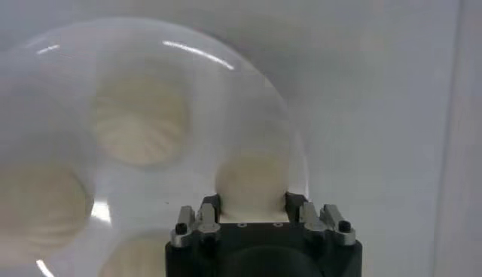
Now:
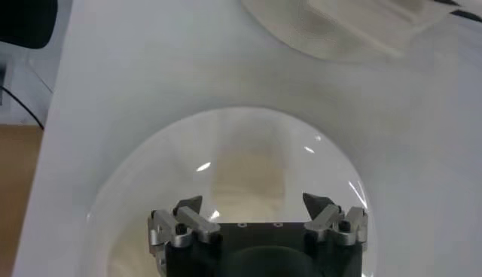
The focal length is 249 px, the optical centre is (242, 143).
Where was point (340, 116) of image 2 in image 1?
[252, 31]
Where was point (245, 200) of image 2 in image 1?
[142, 135]
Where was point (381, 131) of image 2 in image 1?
[306, 46]
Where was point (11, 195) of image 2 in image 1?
out of view
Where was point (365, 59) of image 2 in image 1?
out of view
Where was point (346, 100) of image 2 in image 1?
[258, 11]
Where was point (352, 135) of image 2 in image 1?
[271, 52]
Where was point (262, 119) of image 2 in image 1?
[141, 32]
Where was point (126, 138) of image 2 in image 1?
out of view
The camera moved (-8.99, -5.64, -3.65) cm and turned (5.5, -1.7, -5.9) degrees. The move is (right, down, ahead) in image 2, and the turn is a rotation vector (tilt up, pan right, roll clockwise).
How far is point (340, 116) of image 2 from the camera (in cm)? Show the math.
Match in image 1: (252, 31)
Lens distortion: small
With the camera's turn undone = (252, 31) rotated by (-5.5, 1.7, 5.9) degrees = (269, 60)
Shift in x = 269 − 340 = -71 px
Pixels from centre = 269 − 242 = 27 px
Depth = (focal length × move right − pixels from centre × move ahead) ÷ shift = (249 × (-8.99) − 27 × (-3.65)) ÷ (-71) = (-2238.51 − (-98.55)) ÷ (-71) = -2139.96 ÷ (-71) = 30.1 cm
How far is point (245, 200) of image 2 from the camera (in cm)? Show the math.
Match in image 1: (142, 135)
Lens distortion: small
With the camera's turn undone = (142, 135) rotated by (-5.5, 1.7, 5.9) degrees = (151, 149)
Shift in x = 151 − 245 = -94 px
Pixels from centre = 151 − 242 = -91 px
Depth = (focal length × move right − pixels from centre × move ahead) ÷ shift = (249 × (-8.99) − (-91) × (-3.65)) ÷ (-94) = (-2238.51 − 332.15) ÷ (-94) = -2570.66 ÷ (-94) = 27.3 cm
